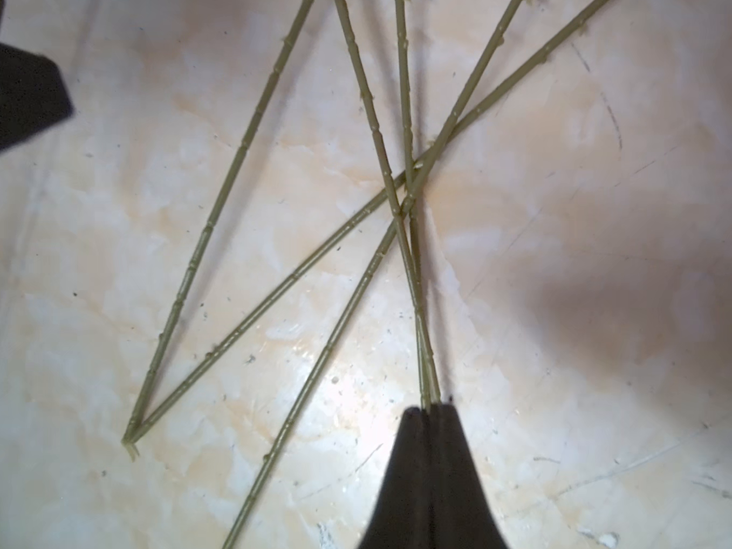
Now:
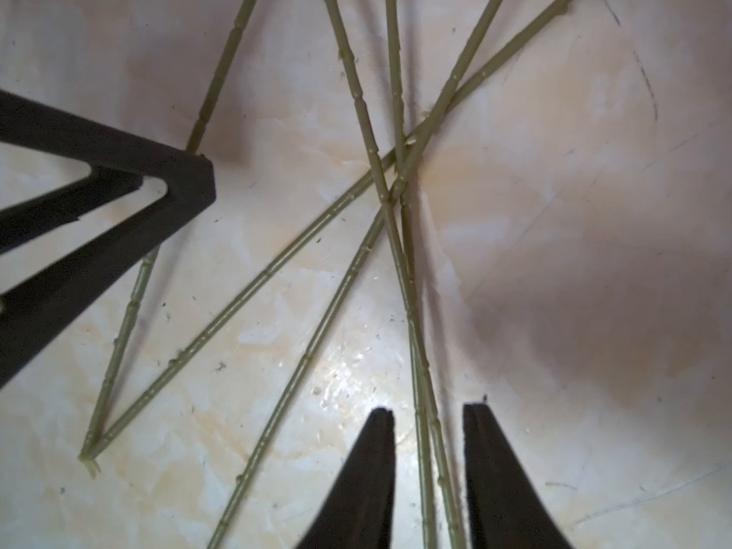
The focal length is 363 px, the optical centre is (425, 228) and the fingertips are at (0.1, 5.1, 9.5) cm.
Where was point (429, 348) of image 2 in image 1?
[433, 340]
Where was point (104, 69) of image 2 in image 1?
[156, 103]
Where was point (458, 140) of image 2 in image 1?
[458, 165]
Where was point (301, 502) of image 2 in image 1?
[320, 480]
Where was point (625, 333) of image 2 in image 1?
[599, 326]
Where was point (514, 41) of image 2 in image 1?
[504, 84]
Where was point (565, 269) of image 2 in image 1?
[548, 272]
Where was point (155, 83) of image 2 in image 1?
[200, 116]
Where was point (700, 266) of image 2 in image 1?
[660, 269]
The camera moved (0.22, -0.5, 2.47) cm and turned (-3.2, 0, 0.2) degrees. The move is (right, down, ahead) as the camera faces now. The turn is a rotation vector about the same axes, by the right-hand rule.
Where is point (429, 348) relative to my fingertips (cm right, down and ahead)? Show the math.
In image 1: (433, 340)
Lens distortion: small
Corrected for the turn = (433, 340) rotated by (3.2, 0, -0.2) degrees = (433, 318)
Parallax in y = 318 - 348 = -30 px
Pixels from centre = 318 - 228 = 90 px
Depth = (focal length · move down - pixels from centre · move ahead) / parallax = (363 · (-0.5) - 90 · 2.47) / (-30) = (-181.5 - 222.3) / (-30) = -403.8 / (-30) = 13.5 cm
Right of the camera ≈ 0.2 cm
Down from the camera ≈ 4.2 cm
Offset = (right, down, depth) - fingertips = (0.2, 4.2, 13.5) - (0.1, 5.1, 9.5) = (0.1, -0.9, 4.0) cm
Would the fingertips close on that exact spot? no
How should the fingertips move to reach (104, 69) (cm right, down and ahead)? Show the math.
In image 1: (156, 103)
Lens distortion: small
Corrected for the turn = (156, 103) rotated by (3.2, 0, -0.2) degrees = (150, 81)
Parallax in x = 150 - 104 = 46 px
Pixels from centre = 150 - 425 = -275 px
Depth = (focal length · move right - pixels from centre · move ahead) / parallax = (363 · 0.22 - (-275) · 2.47) / 46 = (79.86 - (-679.25)) / 46 = 759.11 / 46 = 16.5 cm
Right of the camera ≈ -14.7 cm
Down from the camera ≈ -6.8 cm
Offset = (right, down, depth) - fingertips = (-14.7, -6.8, 16.5) - (0.1, 5.1, 9.5) = (-14.8, -11.9, 7.0) cm
Would the fingertips close on that exact spot? no
